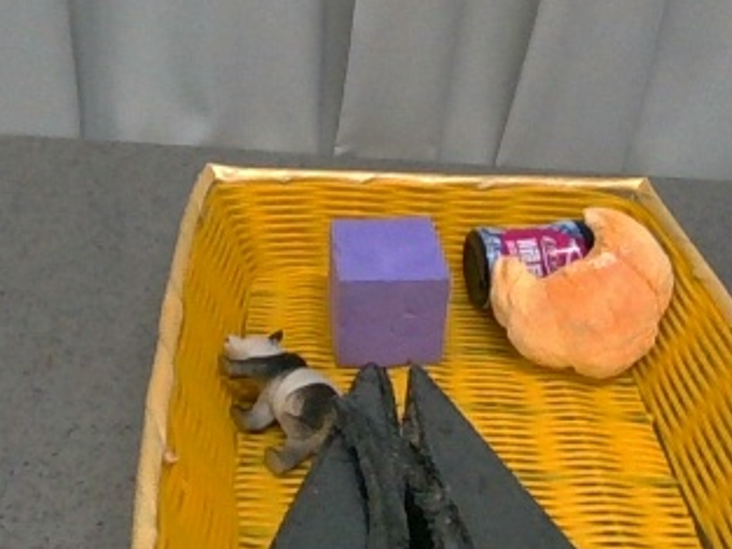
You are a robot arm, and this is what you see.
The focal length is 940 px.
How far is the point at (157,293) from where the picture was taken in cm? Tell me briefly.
It's about 56.2 cm away.

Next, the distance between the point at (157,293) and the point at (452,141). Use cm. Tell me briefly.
It comes to 27.7 cm.

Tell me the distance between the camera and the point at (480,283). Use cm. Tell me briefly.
Approximately 54.3 cm.

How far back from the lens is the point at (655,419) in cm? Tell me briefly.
That's 50.2 cm.

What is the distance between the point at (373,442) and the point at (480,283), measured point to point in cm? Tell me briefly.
About 46.3 cm apart.

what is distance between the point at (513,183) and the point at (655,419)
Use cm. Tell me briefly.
About 16.7 cm apart.

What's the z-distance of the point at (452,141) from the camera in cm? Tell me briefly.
Depth: 72.5 cm.

